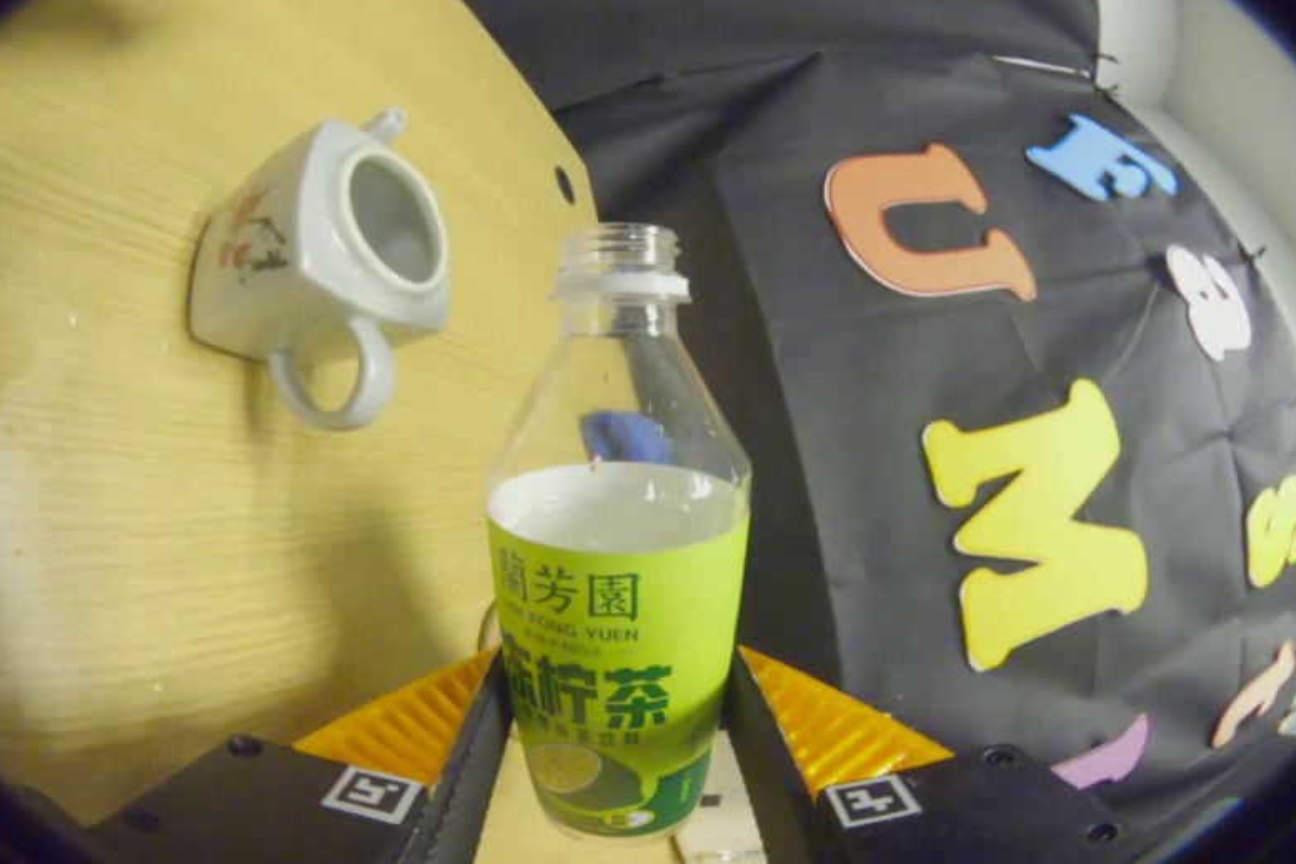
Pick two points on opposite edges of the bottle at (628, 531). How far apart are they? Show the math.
Physical size ≈ 5.1 cm
Opposite edges: (489, 518), (743, 543)
Apparent size = √((743 - 489)² + (543 - 518)²) = 255 px
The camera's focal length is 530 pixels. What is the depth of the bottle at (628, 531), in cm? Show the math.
Depth = focal length × physical size / apparent size = 530 × 5.1 / 255 = 10.6 cm
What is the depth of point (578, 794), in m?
0.11
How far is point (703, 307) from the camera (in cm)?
69.1
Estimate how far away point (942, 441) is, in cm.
58.5
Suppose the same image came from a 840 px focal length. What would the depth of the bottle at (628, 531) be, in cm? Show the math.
Depth = focal length × physical size / apparent size = 840 × 5.1 / 255 = 16.8 cm
